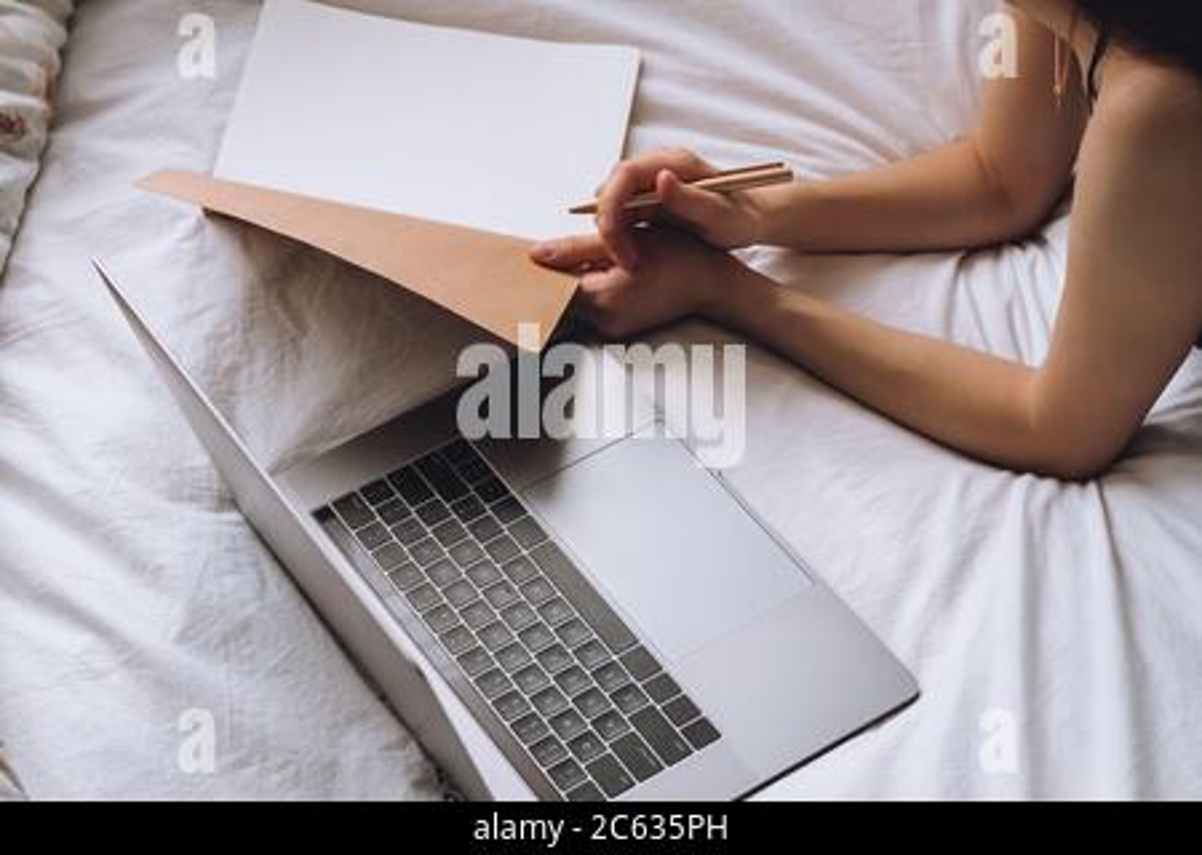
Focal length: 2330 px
Camera-to-laptop trackpad @ <666, 543> range? No need to be exact.
Answer:
Roughly 1.4m from the viewpoint.
Let me know the length of the open laptop @ <562, 599>. No need to be exact.
Answer:
Around 0.5m long.
What's the range from the camera to the open laptop @ <562, 599>? No need to be exact.
Answer:
1.4m.
